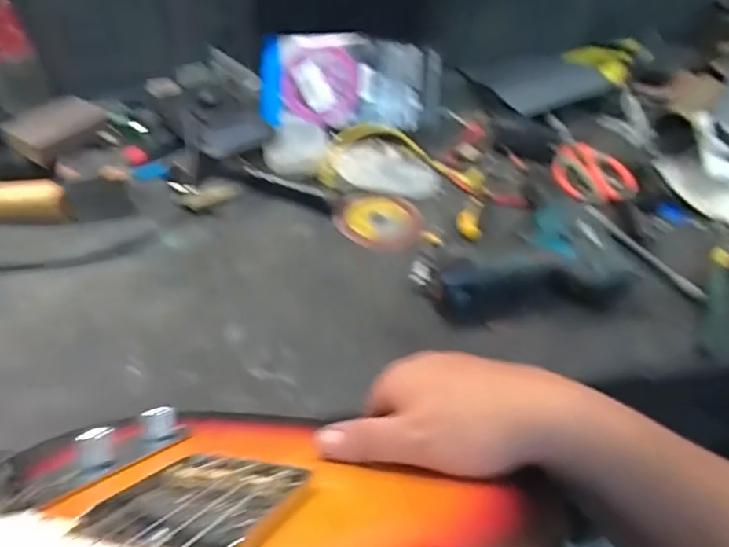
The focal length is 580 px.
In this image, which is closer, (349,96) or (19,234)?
(19,234)

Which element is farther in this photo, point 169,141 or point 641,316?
point 169,141

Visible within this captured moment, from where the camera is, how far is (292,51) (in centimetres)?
72.4

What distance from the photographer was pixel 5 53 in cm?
73.2

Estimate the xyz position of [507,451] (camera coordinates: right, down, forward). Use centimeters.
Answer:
(7.8, 9.8, 32.1)

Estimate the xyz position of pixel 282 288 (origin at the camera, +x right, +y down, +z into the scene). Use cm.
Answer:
(-8.4, 1.6, 59.6)

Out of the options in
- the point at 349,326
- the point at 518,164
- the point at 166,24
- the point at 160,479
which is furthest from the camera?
the point at 166,24

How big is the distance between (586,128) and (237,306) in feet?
1.880

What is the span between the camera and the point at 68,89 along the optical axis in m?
0.786

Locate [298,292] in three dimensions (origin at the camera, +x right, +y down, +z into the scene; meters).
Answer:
(-0.067, 0.020, 0.591)

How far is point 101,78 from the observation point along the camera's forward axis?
79.4cm

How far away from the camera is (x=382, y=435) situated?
0.334 meters

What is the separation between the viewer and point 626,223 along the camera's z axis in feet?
2.105

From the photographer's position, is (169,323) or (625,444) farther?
(169,323)

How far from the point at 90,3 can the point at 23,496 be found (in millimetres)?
685

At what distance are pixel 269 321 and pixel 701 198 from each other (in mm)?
523

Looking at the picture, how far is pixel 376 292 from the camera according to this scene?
582 mm

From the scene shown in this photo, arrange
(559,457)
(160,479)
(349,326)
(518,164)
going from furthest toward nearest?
(518,164)
(349,326)
(559,457)
(160,479)

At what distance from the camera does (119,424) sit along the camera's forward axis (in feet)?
1.278

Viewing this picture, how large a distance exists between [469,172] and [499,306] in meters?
0.217

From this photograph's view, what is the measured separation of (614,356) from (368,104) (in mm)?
396

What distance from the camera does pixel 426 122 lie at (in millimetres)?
764

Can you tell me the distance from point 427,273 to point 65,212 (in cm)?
40.8
